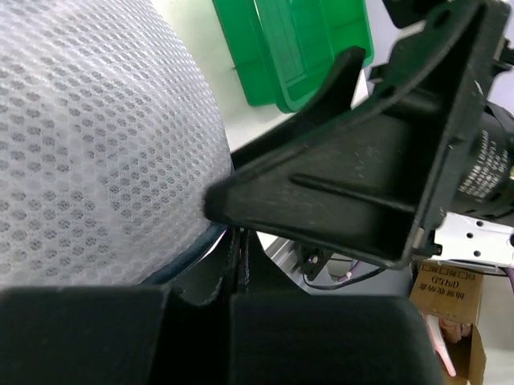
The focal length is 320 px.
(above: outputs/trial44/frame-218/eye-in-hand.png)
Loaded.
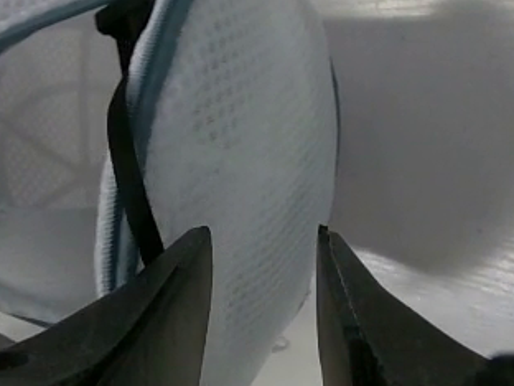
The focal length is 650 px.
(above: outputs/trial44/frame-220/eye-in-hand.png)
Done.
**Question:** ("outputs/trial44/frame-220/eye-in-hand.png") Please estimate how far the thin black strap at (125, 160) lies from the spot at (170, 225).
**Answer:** approx 2.1 centimetres

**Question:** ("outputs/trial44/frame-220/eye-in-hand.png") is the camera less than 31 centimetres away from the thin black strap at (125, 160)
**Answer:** yes

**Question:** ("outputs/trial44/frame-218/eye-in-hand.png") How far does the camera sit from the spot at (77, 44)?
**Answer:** Close to 9.5 centimetres.

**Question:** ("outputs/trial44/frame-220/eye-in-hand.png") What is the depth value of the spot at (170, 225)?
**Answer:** That's 16.7 centimetres.

